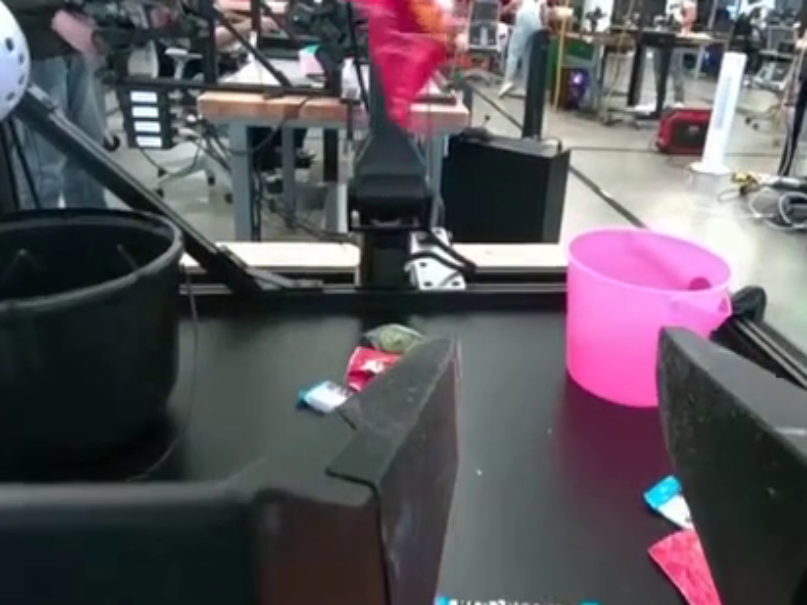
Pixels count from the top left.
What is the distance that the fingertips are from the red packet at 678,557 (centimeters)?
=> 34.0
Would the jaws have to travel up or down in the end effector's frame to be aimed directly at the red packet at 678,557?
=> down
